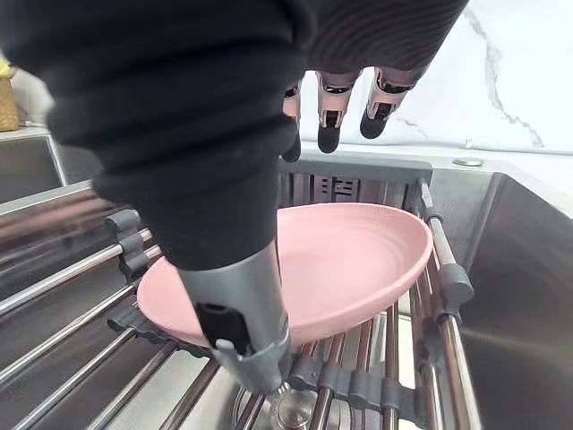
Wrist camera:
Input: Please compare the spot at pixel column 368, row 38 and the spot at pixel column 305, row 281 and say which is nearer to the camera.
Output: The spot at pixel column 368, row 38
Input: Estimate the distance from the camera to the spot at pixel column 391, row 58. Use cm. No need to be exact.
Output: 7cm
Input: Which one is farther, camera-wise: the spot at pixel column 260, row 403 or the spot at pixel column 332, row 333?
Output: The spot at pixel column 260, row 403
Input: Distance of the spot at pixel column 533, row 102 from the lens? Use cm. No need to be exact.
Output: 34cm
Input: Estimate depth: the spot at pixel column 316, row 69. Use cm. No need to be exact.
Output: 8cm
